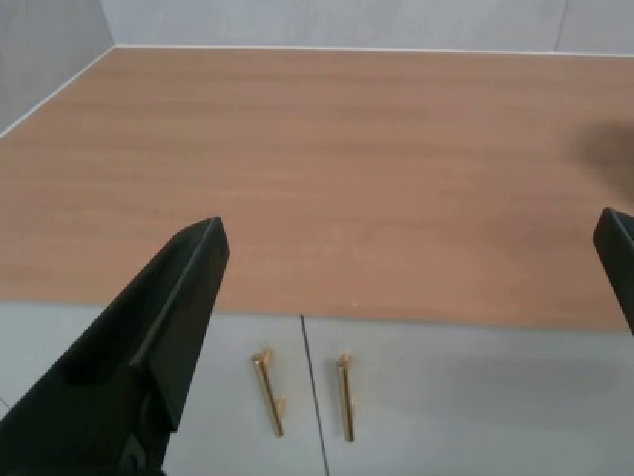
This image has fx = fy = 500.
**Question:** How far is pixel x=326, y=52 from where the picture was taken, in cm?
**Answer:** 86.5 centimetres

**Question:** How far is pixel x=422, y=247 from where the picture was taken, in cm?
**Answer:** 46.1 centimetres

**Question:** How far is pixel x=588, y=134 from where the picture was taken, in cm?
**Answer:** 60.6 centimetres

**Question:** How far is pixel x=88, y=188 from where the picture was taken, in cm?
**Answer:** 57.8 centimetres

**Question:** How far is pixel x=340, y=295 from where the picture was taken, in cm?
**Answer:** 42.3 centimetres

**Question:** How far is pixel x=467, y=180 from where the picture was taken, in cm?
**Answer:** 54.1 centimetres

